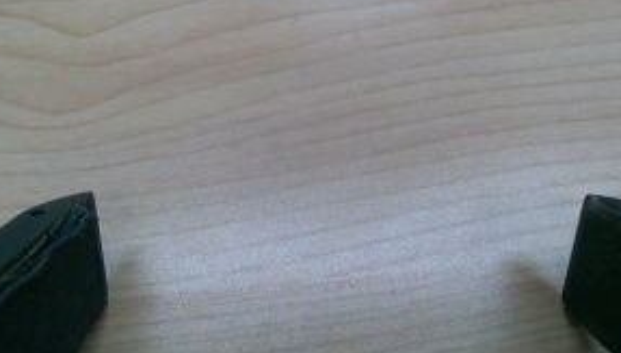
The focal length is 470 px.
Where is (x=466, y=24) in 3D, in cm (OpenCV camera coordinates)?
(5.3, -5.1, 16.5)

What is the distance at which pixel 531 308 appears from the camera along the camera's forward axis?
122 mm

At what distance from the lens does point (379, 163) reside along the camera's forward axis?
5.48 inches

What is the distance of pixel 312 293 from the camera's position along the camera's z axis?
121 mm

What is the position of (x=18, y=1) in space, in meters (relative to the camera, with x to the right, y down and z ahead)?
(-0.104, -0.062, 0.164)

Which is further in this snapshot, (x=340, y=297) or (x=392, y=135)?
(x=392, y=135)

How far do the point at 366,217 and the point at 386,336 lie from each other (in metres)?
0.032

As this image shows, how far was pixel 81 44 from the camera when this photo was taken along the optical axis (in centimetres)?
15.6

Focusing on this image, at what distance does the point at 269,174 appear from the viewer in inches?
5.37

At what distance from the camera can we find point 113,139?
0.140 m

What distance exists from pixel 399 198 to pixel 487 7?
8.1 cm

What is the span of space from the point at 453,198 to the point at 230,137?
0.067m

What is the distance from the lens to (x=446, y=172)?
5.47 inches

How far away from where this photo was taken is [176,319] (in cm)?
11.7

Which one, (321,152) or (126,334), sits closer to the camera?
(126,334)

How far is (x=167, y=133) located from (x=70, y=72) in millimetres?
42

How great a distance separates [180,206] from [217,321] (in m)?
0.034

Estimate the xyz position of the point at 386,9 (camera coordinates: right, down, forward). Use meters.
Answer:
(0.026, -0.057, 0.167)

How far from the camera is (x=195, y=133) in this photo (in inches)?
5.58
